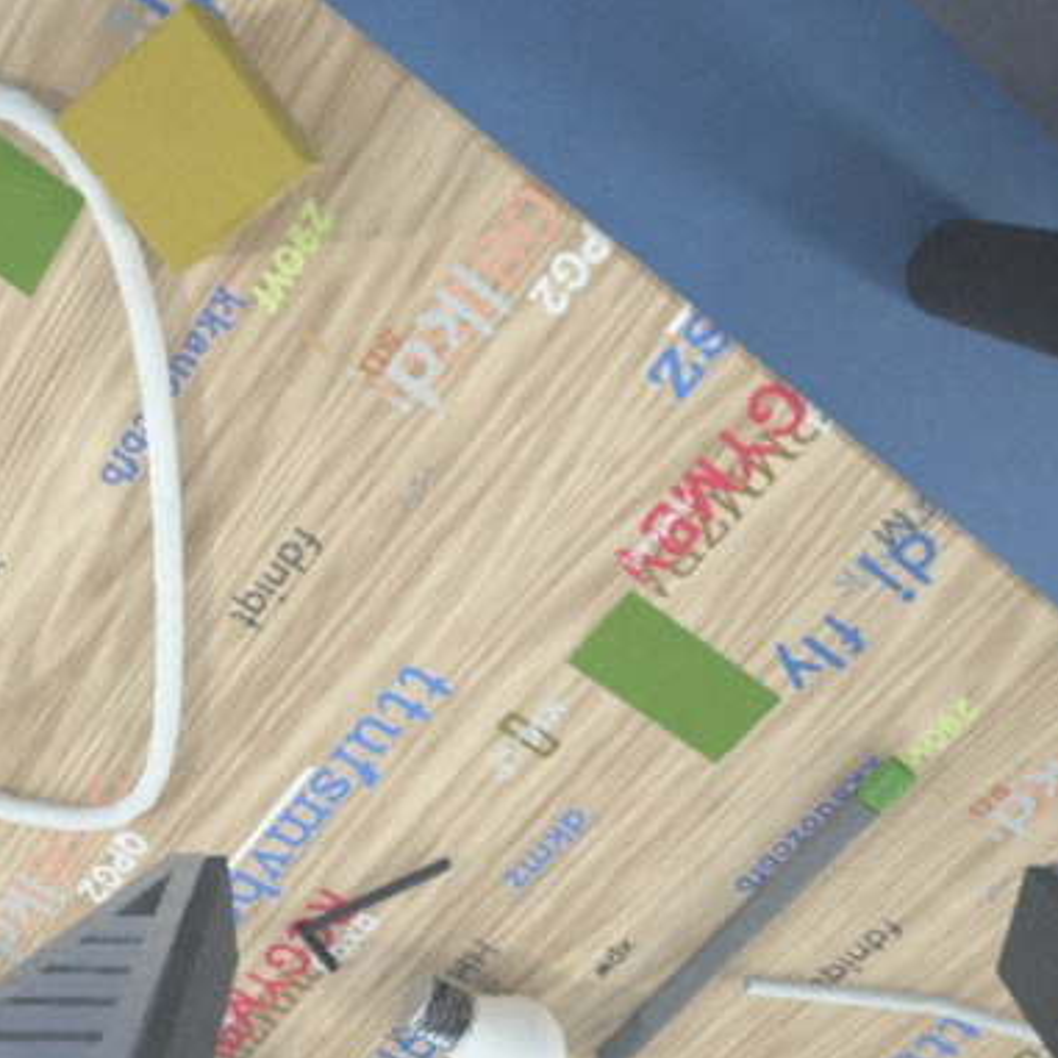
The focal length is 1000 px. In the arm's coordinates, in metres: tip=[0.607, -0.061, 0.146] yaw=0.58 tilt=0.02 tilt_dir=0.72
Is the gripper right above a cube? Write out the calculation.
Cube: at (190, 137)
Where the gripper would land: (514, 492)
Offset right in the image ≈ -0.064 m
Offset up in the image ≈ 0.080 m
Image right, in the arm's axes = (cos(yaw), sin(yaw)) = (cos(0.58), sin(0.58)) = (0.836, 0.548)
Image up, in the arm's axes = (-sin(yaw), cos(yaw)) = (-0.548, 0.836)
Move = offset right × image right + offset up × image up = -0.064 × (0.836, 0.548) + 0.080 × (-0.548, 0.836) = (-0.097, 0.032) m
Goal = tip + move = (0.607, -0.061) + (-0.097, 0.032) = (0.510, -0.029) m
Length of the move = √((-0.097)² + 0.032²) = 0.102 m
Lined up (within 0.02 m)? 0.102 ≥ 0.02, so no
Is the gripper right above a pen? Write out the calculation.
Pen: at (753, 914)
Where the gripper would land: (514, 492)
Offset right in the image ≈ 0.072 m
Offset up in the image ≈ -0.125 m
Image right, in the arm's axes = (cos(yaw), sin(yaw)) = (cos(0.58), sin(0.58)) = (0.836, 0.548)
Image up, in the arm's axes = (-sin(yaw), cos(yaw)) = (-0.548, 0.836)
Move = offset right × image right + offset up × image up = 0.072 × (0.836, 0.548) + (-0.125) × (-0.548, 0.836) = (0.129, -0.065) m
Goal = tip + move = (0.607, -0.061) + (0.129, -0.065) = (0.736, -0.126) m
Length of the move = √(0.129² + (-0.065)²) = 0.144 m
Lined up (within 0.02 m)? 0.144 ≥ 0.02, so no
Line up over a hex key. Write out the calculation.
Hex key: at (362, 903)
Where the gripper would land: (514, 492)
Offset right in the image ≈ -0.041 m
Offset up in the image ≈ -0.124 m
Image right, in the arm's axes = (cos(yaw), sin(yaw)) = (cos(0.58), sin(0.58)) = (0.836, 0.548)
Image up, in the arm's axes = (-sin(yaw), cos(yaw)) = (-0.548, 0.836)
Move = offset right × image right + offset up × image up = -0.041 × (0.836, 0.548) + (-0.124) × (-0.548, 0.836) = (0.034, -0.126) m
Goal = tip + move = (0.607, -0.061) + (0.034, -0.126) = (0.641, -0.187) m
Length of the move = √(0.034² + (-0.126)²) = 0.131 m
Already lined up (within 0.02 m)? 0.131 ≥ 0.02, so no
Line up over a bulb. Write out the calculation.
Bulb: at (490, 1039)
Where the gripper would land: (514, 492)
Offset right in the image ≈ -0.004 m
Offset up in the image ≈ -0.156 m
Image right, in the arm's axes = (cos(yaw), sin(yaw)) = (cos(0.58), sin(0.58)) = (0.836, 0.548)
Image up, in the arm's axes = (-sin(yaw), cos(yaw)) = (-0.548, 0.836)
Move = offset right × image right + offset up × image up = -0.004 × (0.836, 0.548) + (-0.156) × (-0.548, 0.836) = (0.082, -0.133) m
Goal = tip + move = (0.607, -0.061) + (0.082, -0.133) = (0.689, -0.194) m
Length of the move = √(0.082² + (-0.133)²) = 0.156 m
Already lined up (within 0.02 m)? 0.156 ≥ 0.02, so no
